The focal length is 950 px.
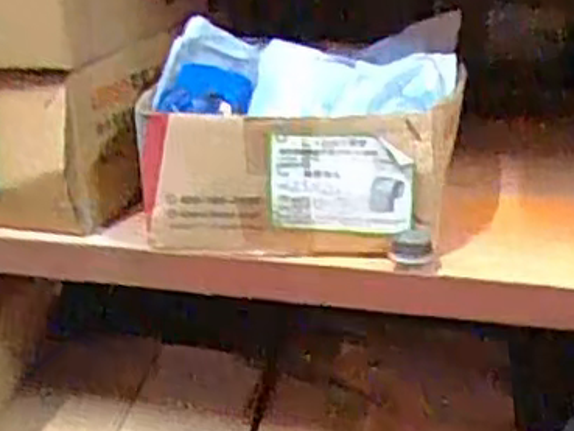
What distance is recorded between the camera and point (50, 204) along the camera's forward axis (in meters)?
0.67

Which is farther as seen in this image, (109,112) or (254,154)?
(109,112)

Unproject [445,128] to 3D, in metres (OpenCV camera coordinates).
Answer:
(0.101, -0.056, 0.611)

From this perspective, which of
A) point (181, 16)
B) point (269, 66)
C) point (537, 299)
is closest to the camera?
point (537, 299)

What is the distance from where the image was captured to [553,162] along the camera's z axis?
2.577ft

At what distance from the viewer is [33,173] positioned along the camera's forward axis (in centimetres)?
65.2

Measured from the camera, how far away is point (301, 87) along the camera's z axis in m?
0.64

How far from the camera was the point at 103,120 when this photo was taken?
27.08 inches

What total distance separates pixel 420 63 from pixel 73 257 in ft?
0.90

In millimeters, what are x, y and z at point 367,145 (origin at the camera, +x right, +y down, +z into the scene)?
(50, -43, 590)

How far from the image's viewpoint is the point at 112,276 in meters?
0.65

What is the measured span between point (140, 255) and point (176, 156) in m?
0.08

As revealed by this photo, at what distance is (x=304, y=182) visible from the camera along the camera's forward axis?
607 mm

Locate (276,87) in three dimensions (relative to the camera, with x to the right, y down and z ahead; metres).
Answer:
(-0.007, -0.086, 0.637)

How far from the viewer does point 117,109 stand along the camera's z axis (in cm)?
69.5

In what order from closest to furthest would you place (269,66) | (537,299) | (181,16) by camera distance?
(537,299)
(269,66)
(181,16)

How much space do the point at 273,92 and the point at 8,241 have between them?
0.21m

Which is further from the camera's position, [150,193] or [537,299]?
[150,193]

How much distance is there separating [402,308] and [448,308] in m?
0.03

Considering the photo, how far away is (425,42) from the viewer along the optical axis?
2.612 feet

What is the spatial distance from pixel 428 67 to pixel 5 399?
1.444 ft

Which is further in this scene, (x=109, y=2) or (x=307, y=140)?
(x=109, y=2)

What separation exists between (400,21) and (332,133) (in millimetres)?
231
